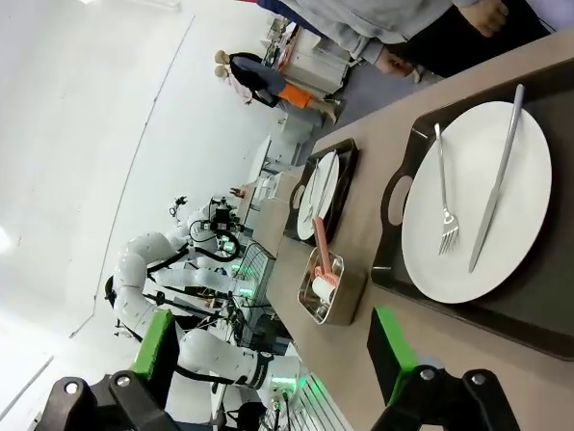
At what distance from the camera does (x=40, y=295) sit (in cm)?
391.9

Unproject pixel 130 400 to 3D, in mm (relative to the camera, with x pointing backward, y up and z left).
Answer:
(-84, -53, 45)

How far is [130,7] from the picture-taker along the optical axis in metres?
3.78

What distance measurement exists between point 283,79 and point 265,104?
63.2 centimetres

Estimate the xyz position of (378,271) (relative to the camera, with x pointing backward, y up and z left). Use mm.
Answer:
(-549, -90, -147)

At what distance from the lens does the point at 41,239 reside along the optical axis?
151.33 inches

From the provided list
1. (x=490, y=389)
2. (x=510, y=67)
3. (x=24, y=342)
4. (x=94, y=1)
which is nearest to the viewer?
(x=490, y=389)

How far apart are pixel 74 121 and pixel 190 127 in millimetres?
1559

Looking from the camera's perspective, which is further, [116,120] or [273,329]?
[116,120]

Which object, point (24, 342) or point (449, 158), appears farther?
point (24, 342)

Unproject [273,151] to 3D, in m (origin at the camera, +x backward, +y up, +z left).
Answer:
(-4.804, 0.882, 0.179)

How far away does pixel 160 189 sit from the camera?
4.41 metres

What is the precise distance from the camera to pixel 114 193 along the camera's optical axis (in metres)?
4.16

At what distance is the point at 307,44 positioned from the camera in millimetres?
3964

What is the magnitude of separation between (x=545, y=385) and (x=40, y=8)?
5.55m

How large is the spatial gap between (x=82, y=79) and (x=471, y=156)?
4.70 m

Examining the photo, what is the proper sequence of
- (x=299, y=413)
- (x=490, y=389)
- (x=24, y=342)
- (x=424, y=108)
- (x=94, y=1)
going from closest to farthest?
(x=490, y=389) → (x=424, y=108) → (x=299, y=413) → (x=24, y=342) → (x=94, y=1)

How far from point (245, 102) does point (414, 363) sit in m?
4.78

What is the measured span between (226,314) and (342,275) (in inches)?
88.17

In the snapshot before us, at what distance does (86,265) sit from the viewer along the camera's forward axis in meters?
4.13

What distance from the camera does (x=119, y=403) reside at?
0.08 meters

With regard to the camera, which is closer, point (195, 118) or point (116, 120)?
point (116, 120)

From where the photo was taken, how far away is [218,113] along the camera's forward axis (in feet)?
14.70
